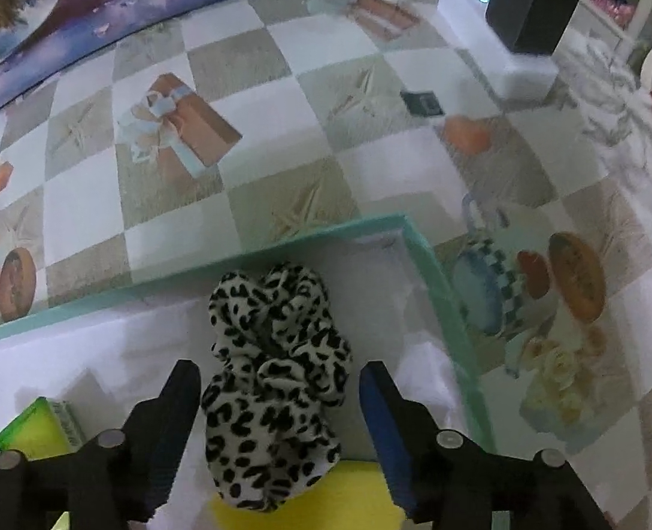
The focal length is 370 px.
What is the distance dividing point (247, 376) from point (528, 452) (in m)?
0.14

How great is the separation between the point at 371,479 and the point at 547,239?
15.5 cm

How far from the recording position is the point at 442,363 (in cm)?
15.7

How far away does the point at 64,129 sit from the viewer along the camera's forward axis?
0.696 ft

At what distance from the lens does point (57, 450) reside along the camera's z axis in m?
0.12

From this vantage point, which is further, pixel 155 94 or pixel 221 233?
pixel 155 94

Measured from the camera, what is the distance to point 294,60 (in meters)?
0.22

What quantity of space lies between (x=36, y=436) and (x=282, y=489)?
0.12 m

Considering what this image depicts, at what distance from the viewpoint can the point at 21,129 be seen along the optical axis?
0.719 feet

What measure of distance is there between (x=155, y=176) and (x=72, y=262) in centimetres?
7.2

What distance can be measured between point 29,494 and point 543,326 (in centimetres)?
21.3

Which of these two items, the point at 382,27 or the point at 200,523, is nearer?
the point at 200,523

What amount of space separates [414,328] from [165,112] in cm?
19.8

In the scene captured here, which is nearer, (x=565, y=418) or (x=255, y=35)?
(x=565, y=418)

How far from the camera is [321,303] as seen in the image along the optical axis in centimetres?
14.9

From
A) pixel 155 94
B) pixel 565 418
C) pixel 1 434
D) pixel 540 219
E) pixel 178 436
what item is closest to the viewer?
pixel 178 436

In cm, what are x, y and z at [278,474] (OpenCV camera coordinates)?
(-1.3, 6.6, 10.3)

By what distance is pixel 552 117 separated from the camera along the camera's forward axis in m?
0.21

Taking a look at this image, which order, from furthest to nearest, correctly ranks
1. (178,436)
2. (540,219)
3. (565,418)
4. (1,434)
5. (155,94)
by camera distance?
1. (155,94)
2. (540,219)
3. (565,418)
4. (1,434)
5. (178,436)

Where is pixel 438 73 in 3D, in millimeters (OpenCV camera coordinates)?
(80, -129, 219)

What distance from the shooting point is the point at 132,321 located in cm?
16.4

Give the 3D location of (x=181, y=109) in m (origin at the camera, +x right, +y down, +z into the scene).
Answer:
(-0.091, -0.102, 0.209)

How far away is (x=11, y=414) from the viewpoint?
145 millimetres
